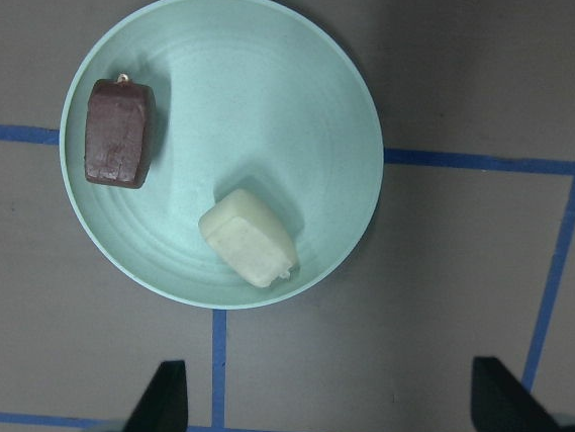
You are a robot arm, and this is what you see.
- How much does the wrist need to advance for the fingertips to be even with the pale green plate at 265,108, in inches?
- 5.9in
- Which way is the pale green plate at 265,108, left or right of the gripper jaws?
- left
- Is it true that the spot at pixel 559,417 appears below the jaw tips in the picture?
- yes
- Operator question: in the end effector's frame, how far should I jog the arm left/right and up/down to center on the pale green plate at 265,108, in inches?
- 1.1in left, then 4.0in up
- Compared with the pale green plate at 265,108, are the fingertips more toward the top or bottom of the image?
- bottom
